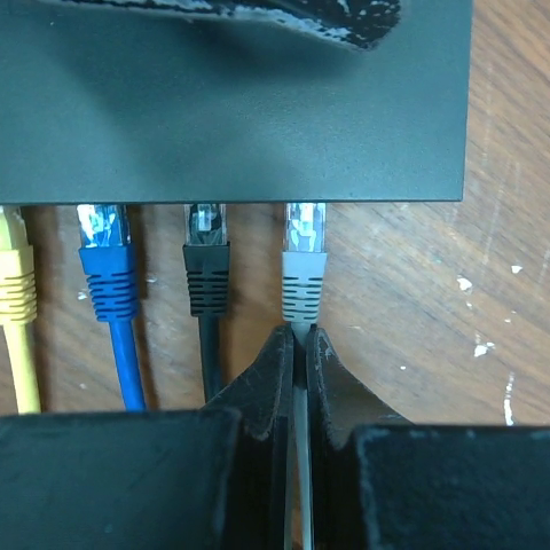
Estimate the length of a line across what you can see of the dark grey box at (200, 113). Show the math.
Actual size ~ 4.3 cm
Edges: (200, 23), (200, 201)
Size in pixels = 201 - 23 = 178 px
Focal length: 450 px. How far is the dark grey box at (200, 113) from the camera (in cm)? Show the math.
Distance from the camera = focal length * actual size / size in pixels = 450 * 4.3 / 178 = 10.9 cm
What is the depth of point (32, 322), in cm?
14.1
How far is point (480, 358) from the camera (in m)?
0.16
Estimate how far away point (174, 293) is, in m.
0.15
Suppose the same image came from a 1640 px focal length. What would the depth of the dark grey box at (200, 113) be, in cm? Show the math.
Distance from the camera = focal length * actual size / size in pixels = 1640 * 4.3 / 178 = 39.6 cm
